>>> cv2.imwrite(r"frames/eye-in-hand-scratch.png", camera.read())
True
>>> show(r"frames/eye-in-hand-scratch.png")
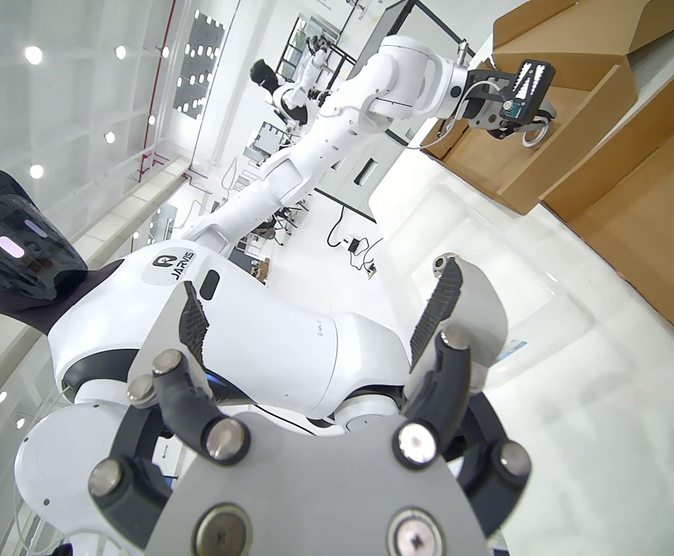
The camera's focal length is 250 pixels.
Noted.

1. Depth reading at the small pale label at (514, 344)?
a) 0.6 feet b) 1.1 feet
b
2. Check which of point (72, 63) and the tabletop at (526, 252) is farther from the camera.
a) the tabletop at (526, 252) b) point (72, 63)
b
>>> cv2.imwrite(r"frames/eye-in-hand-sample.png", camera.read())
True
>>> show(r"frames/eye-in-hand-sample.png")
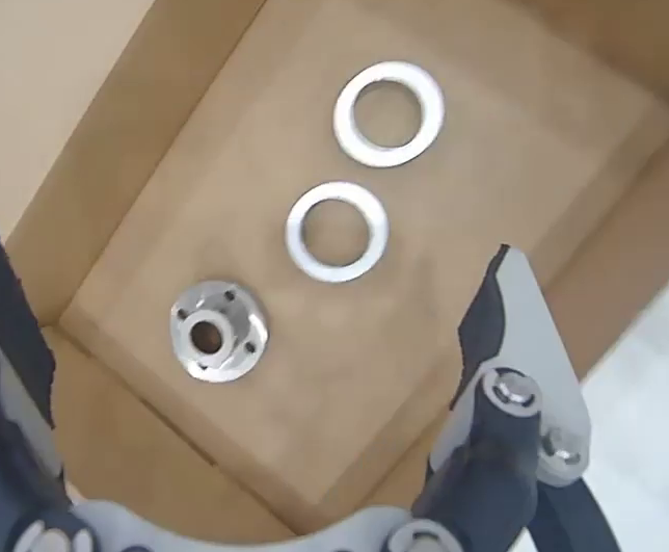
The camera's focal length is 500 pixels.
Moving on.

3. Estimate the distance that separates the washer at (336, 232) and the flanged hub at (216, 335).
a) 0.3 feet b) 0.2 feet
a
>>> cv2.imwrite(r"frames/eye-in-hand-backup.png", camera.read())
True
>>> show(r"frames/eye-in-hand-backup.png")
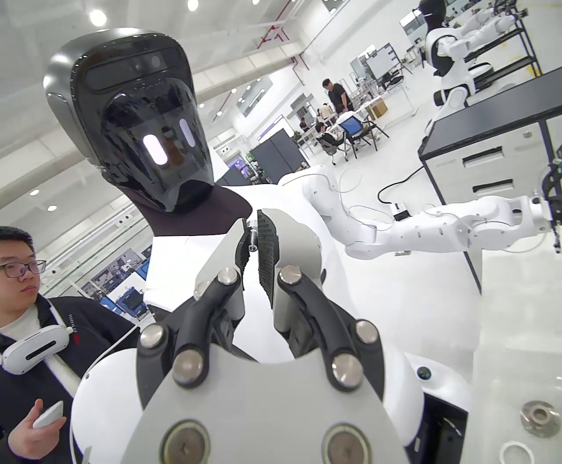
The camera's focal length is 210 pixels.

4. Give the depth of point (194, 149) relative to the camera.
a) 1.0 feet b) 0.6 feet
a
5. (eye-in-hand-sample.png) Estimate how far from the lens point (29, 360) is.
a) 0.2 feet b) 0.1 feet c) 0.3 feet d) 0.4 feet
c
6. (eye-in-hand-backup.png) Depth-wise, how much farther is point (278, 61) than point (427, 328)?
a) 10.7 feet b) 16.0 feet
b
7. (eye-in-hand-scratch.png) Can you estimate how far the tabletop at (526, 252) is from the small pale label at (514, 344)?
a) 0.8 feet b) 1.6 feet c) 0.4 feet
c
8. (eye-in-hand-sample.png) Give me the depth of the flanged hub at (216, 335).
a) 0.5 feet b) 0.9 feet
b
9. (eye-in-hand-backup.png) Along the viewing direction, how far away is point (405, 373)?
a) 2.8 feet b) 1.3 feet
b
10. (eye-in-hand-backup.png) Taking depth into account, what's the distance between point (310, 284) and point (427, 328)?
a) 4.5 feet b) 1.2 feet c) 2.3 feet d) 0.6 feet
a
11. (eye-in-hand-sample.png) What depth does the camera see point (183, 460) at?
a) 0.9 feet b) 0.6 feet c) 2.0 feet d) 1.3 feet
a
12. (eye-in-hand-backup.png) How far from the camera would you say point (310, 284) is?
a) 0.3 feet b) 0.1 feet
a
